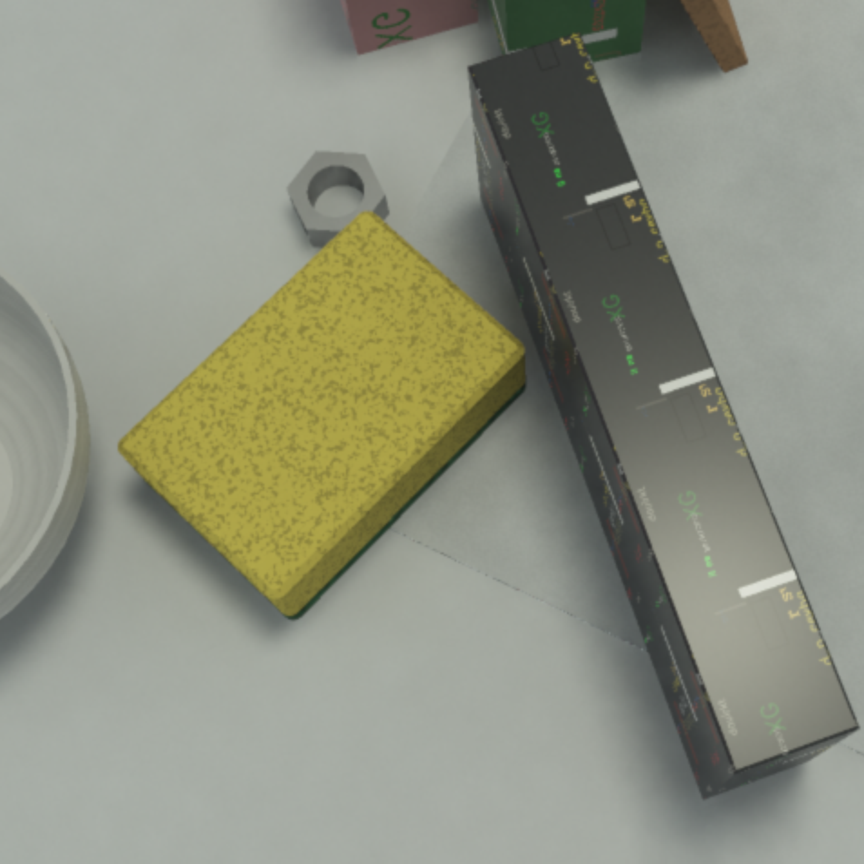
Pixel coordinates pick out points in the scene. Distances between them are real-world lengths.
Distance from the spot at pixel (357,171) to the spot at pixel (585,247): 11 centimetres
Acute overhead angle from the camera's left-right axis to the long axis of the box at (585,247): 72 degrees
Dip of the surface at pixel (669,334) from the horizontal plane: 0 degrees
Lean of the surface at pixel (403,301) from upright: 90 degrees
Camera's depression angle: 72 degrees
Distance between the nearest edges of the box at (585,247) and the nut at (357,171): 3 centimetres
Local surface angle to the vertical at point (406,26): 0 degrees
